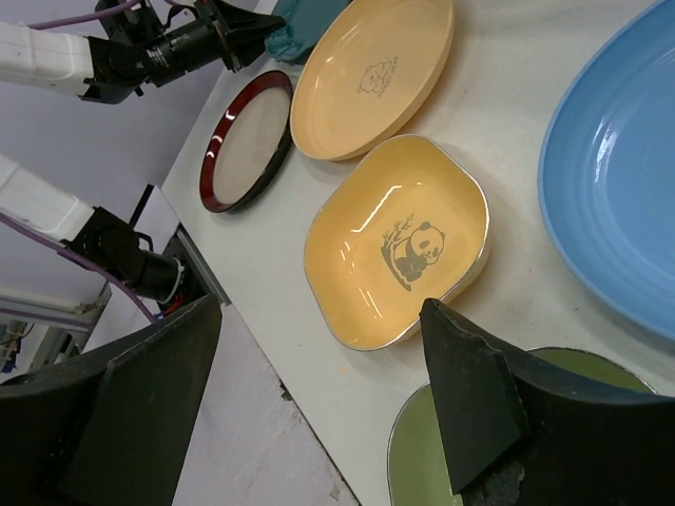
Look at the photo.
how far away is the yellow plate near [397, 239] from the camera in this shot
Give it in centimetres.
32.6 centimetres from the camera.
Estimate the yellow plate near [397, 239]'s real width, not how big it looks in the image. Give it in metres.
Somewhere near 0.143 metres.
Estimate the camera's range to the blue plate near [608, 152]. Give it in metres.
The depth is 0.229 metres.
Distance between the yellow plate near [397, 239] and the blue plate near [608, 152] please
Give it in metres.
About 0.150 metres, straight-line.
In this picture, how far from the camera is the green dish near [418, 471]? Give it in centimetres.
Somewhere near 23.8 centimetres.
